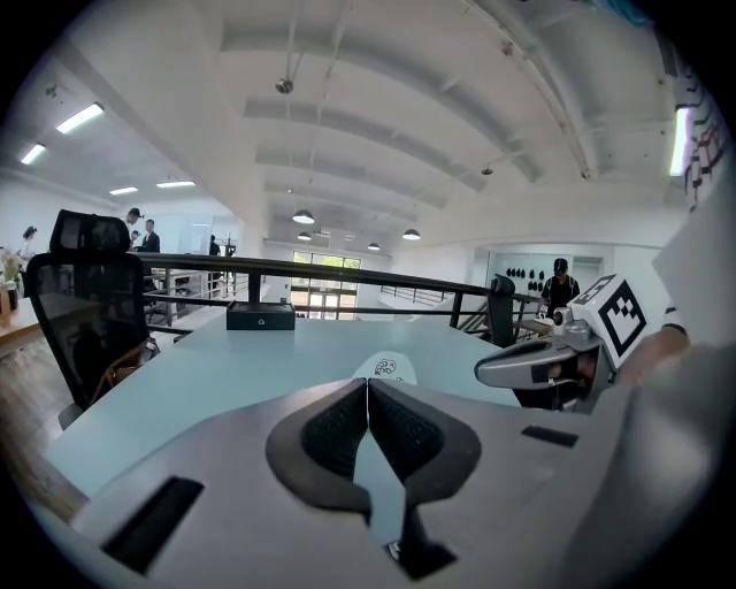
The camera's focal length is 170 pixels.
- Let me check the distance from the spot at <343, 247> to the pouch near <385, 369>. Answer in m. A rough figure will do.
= 6.7
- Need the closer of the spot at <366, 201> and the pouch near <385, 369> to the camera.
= pouch near <385, 369>
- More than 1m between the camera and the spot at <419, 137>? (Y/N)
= Y
